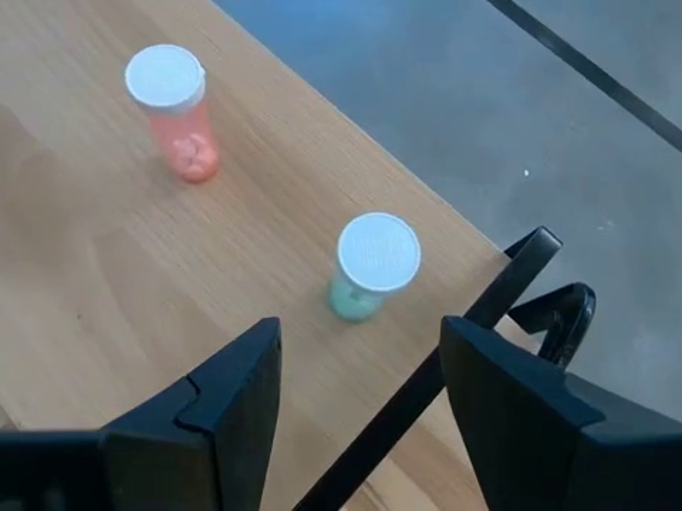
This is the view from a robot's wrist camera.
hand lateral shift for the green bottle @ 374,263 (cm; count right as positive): +0.5
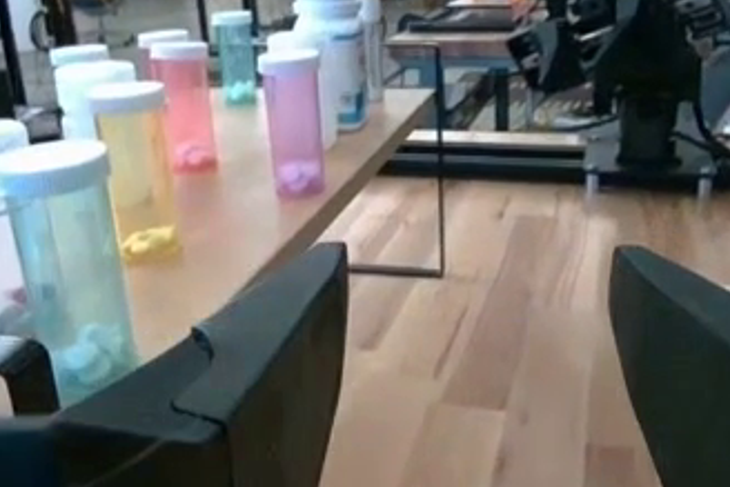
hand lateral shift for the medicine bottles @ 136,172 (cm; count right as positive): -11.3
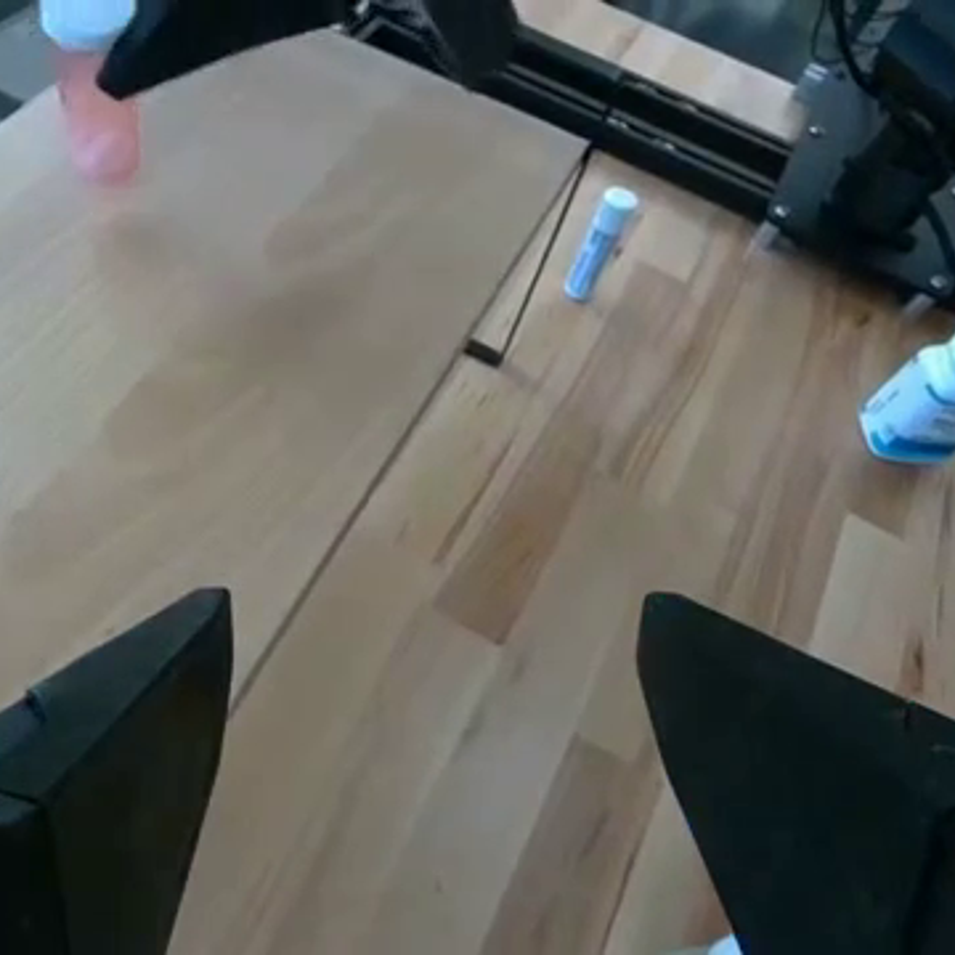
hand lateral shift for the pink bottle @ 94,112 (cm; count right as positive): -10.5
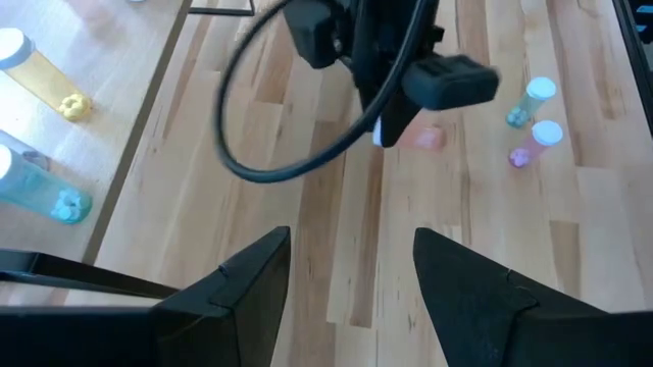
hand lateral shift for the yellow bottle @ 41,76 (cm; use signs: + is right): -19.3
